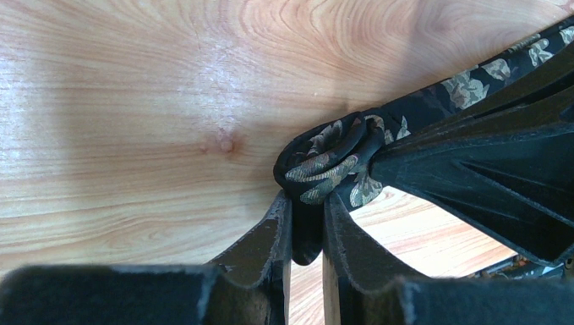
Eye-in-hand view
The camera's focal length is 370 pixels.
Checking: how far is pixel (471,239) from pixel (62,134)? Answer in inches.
10.2
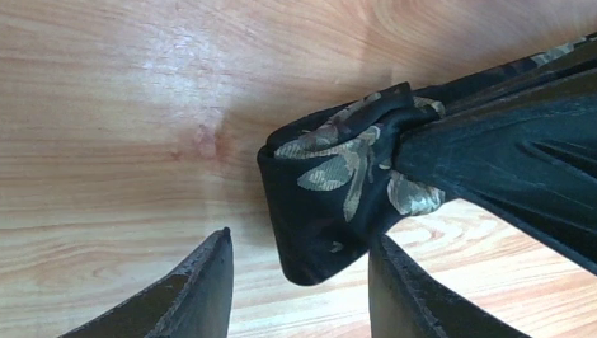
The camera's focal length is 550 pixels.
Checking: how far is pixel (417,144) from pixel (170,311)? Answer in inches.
3.5
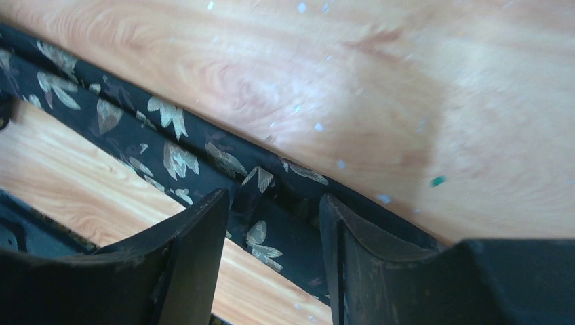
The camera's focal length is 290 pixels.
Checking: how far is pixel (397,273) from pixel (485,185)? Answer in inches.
3.9
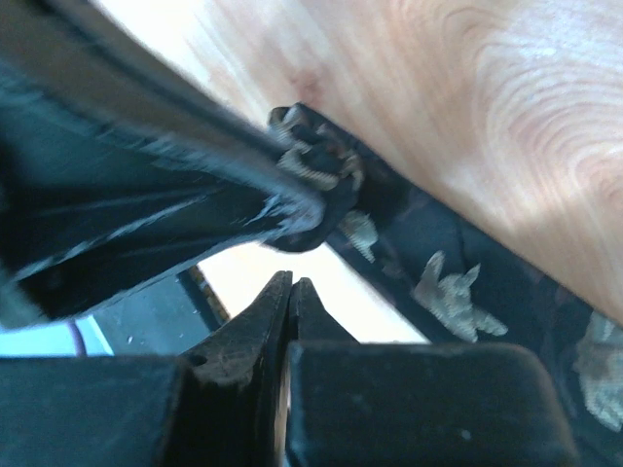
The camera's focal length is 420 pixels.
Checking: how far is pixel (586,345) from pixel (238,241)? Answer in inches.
4.0
